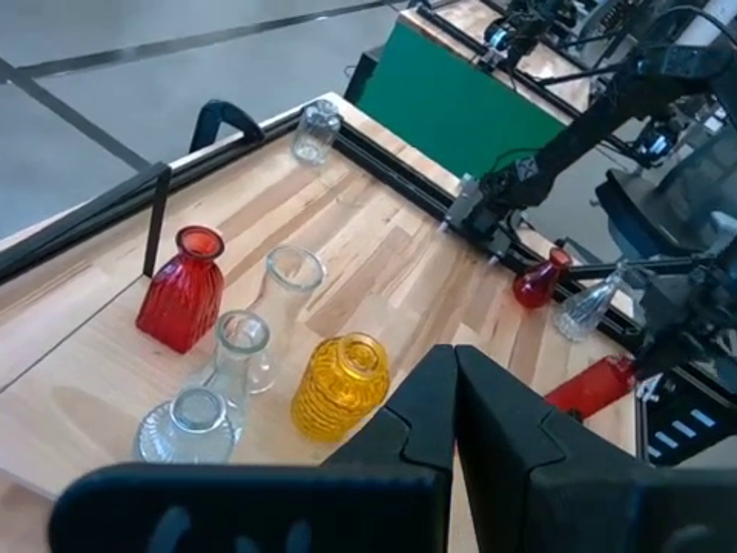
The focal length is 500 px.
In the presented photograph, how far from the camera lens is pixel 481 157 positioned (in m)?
1.807

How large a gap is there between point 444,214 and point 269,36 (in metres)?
2.774

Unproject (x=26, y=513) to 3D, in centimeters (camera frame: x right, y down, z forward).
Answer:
(-24.6, 17.2, 37.9)

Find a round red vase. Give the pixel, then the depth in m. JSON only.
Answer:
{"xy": [536, 284], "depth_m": 0.793}

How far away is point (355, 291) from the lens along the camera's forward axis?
67.5 centimetres

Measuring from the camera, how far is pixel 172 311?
439mm

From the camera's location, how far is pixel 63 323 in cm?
48.7

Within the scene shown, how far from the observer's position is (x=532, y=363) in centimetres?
72.4

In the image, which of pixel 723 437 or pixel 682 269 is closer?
pixel 682 269

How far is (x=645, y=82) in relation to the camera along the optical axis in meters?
0.587

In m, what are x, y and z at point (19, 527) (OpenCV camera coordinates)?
(-0.246, 0.178, 0.372)

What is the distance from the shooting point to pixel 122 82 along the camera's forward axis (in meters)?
2.233

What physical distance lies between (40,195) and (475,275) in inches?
58.63

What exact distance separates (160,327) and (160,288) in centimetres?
4.1

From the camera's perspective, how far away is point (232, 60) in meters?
2.754

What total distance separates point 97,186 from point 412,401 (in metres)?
1.957

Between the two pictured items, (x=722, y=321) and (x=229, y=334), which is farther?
(x=722, y=321)

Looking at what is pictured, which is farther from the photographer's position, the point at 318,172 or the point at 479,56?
the point at 479,56
